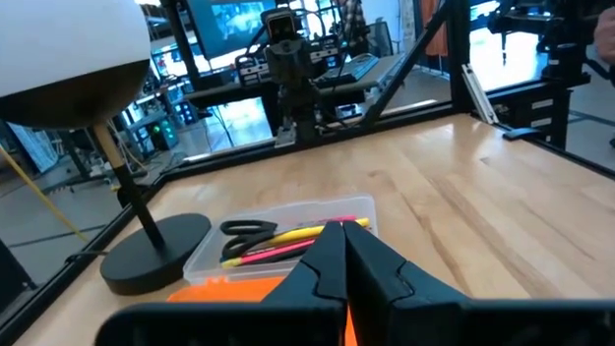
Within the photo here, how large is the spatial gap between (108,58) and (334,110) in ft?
2.59

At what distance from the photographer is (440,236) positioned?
36.1 centimetres

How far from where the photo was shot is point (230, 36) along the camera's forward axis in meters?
1.27

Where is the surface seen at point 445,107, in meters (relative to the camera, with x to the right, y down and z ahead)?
(0.323, -0.153, 0.743)

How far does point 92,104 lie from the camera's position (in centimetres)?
33.3

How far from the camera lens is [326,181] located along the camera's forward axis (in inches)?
22.48

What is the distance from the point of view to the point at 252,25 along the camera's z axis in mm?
1398

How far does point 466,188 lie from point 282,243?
26.4 centimetres

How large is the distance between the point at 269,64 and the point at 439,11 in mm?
404

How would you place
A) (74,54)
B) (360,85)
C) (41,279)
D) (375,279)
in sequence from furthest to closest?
(41,279) > (360,85) > (74,54) > (375,279)

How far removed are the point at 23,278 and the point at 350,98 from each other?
2.42 m

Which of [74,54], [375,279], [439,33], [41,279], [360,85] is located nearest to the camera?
[375,279]

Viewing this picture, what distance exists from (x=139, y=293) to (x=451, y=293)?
0.43 metres

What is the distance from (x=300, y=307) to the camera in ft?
0.12

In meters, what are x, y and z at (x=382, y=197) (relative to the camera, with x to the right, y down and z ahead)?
(0.111, 0.036, 0.472)

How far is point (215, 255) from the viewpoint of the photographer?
412 millimetres

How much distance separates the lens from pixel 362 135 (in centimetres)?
76.0

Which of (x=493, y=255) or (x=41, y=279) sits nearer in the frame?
(x=493, y=255)

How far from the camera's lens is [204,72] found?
1.23 meters

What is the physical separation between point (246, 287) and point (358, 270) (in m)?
0.27

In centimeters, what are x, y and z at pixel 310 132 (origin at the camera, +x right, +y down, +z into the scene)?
(0.7, -9.6, 75.4)

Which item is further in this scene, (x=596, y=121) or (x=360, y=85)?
(x=596, y=121)

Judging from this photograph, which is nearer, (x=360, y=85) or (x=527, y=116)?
(x=527, y=116)
